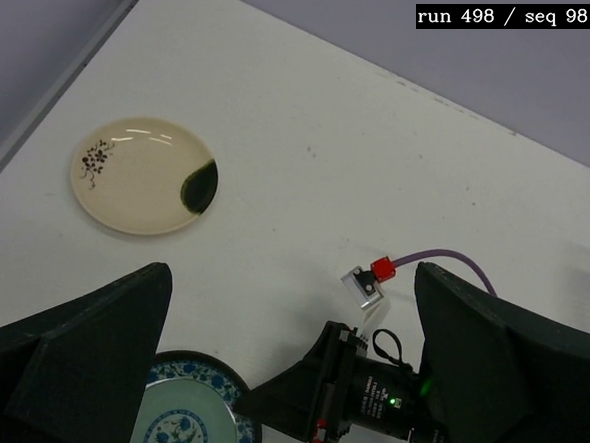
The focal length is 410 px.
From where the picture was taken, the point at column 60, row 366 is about 8 centimetres away.
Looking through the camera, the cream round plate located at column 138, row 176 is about 45 centimetres away.
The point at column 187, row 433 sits 35 centimetres from the camera.
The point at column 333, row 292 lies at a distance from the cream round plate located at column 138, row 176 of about 25 centimetres.
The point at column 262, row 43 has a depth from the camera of 61 centimetres.
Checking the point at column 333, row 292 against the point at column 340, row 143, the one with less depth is the point at column 333, row 292.
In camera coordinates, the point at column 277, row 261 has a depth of 46 centimetres.
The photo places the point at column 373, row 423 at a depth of 31 centimetres.
